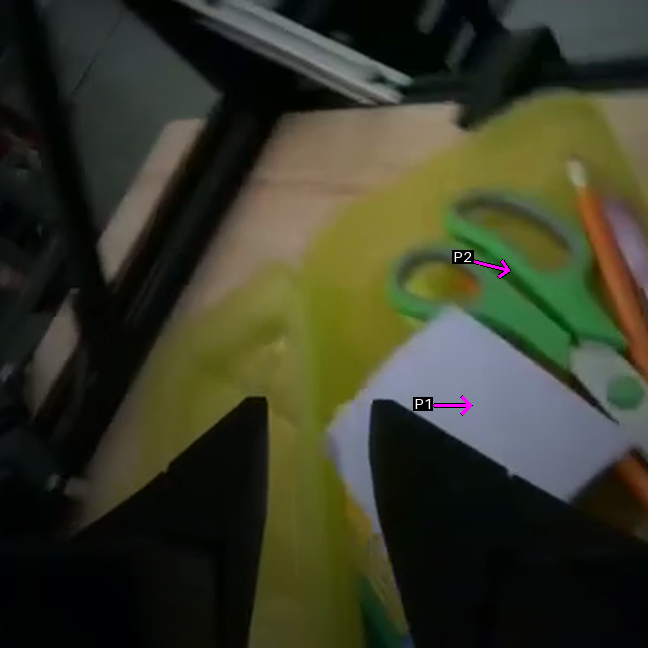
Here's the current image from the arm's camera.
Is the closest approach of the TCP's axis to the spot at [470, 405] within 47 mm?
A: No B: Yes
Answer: A: No
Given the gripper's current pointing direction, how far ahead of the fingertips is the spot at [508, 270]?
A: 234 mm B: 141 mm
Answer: B: 141 mm
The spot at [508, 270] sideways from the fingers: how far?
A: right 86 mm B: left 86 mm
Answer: A: right 86 mm
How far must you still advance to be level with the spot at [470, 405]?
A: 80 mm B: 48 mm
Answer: A: 80 mm
